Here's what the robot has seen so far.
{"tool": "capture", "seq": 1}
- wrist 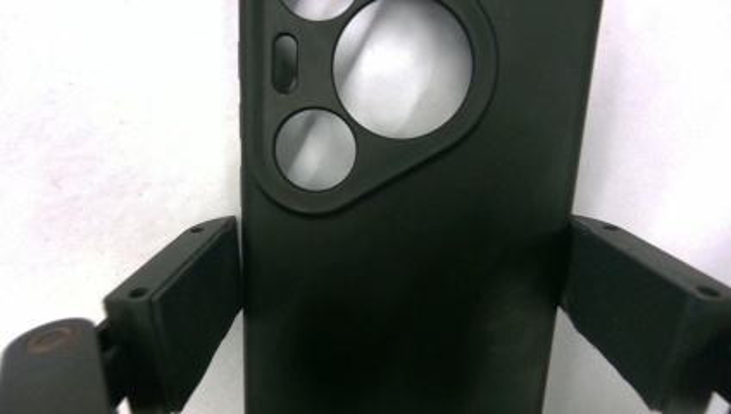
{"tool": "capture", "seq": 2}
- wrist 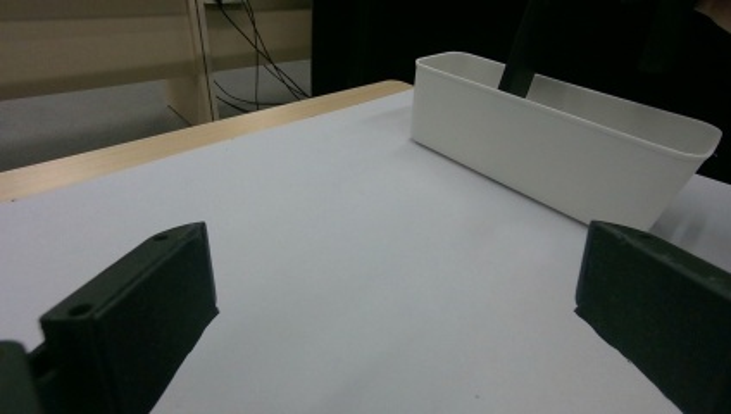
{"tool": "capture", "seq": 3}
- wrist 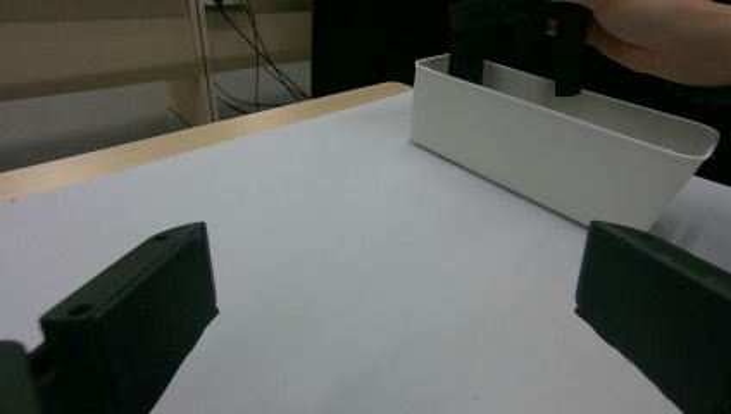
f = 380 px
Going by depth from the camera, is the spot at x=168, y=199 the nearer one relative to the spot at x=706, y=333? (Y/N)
N.
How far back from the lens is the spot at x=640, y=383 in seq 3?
Looks like 23.3 centimetres.
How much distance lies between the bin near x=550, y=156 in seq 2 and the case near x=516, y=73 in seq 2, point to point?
Approximately 8.9 centimetres.
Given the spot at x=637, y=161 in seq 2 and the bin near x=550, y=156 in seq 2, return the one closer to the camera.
The spot at x=637, y=161 in seq 2, it seems.
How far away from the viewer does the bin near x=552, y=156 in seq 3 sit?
The depth is 34.9 centimetres.
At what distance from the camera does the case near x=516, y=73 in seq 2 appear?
The camera is 36.5 centimetres from the case near x=516, y=73 in seq 2.
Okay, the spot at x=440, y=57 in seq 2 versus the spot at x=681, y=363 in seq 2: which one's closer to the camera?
That would be the spot at x=681, y=363 in seq 2.
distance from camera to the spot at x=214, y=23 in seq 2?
152.4 centimetres, roughly.
